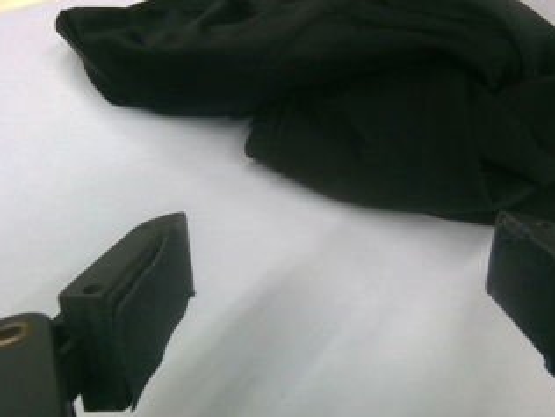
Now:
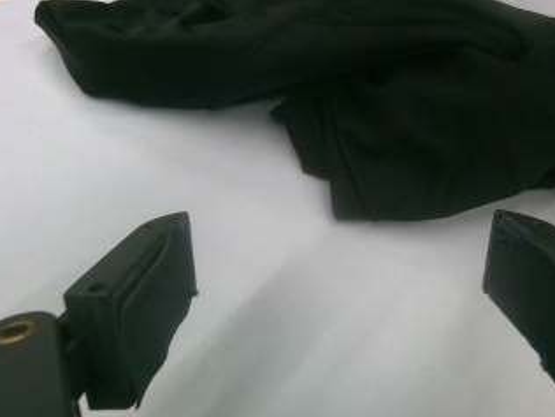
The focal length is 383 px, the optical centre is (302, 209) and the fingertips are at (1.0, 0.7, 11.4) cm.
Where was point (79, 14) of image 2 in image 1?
[99, 23]
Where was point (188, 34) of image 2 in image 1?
[207, 40]
